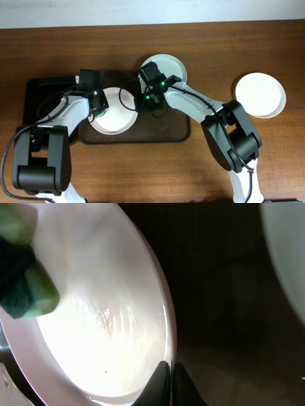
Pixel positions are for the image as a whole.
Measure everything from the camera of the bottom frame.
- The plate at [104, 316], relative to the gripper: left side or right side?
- For the plate at [104, 316], it's left.
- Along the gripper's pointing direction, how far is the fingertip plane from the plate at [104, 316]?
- Something like 4.1cm.
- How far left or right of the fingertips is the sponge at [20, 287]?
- About 12.1cm to the left, I think.
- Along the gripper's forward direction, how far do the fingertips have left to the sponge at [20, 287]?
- 6.5cm.
